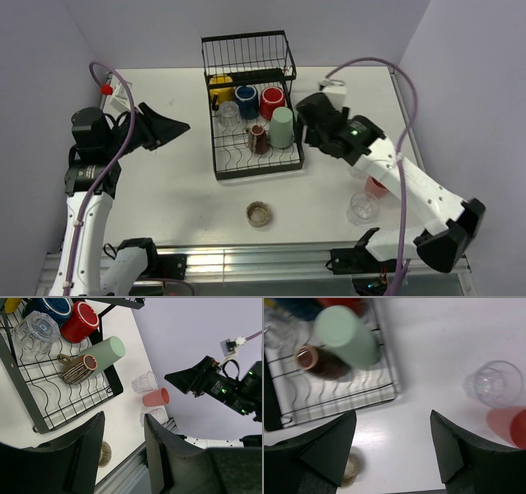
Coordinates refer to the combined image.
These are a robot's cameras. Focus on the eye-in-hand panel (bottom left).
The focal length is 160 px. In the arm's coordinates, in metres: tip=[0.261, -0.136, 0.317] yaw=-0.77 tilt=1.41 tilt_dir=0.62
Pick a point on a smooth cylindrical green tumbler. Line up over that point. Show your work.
Smooth cylindrical green tumbler: at (102, 353)
Spot straight below the gripper: (16, 445)
Offset right in the image ≈ 0.100 m
Offset up in the image ≈ 0.245 m
Image right, in the arm's axes = (cos(yaw), sin(yaw)) = (cos(-0.77), sin(-0.77)) = (0.718, -0.696)
Image up, in the arm's axes = (-sin(yaw), cos(yaw)) = (0.696, 0.718)
Move = offset right × image right + offset up × image up = 0.100 × (0.718, -0.696) + 0.245 × (0.696, 0.718) = (0.242, 0.106) m
New position = tip + move = (0.261, -0.136) + (0.242, 0.106) = (0.503, -0.030) m
Length of the move = √(0.242² + 0.106²) = 0.264 m
Already lined up (within 0.02 m)? 0.264 ≥ 0.02, so no
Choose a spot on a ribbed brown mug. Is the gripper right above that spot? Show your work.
Ribbed brown mug: at (78, 369)
Spot straight below the gripper: (16, 445)
Offset right in the image ≈ 0.057 m
Offset up in the image ≈ 0.182 m
Image right, in the arm's axes = (cos(yaw), sin(yaw)) = (cos(-0.77), sin(-0.77)) = (0.718, -0.696)
Image up, in the arm's axes = (-sin(yaw), cos(yaw)) = (0.696, 0.718)
Move = offset right × image right + offset up × image up = 0.057 × (0.718, -0.696) + 0.182 × (0.696, 0.718) = (0.168, 0.091) m
New position = tip + move = (0.261, -0.136) + (0.168, 0.091) = (0.429, -0.045) m
Length of the move = √(0.168² + 0.091²) = 0.191 m
Lined up (within 0.02 m)? 0.191 ≥ 0.02, so no
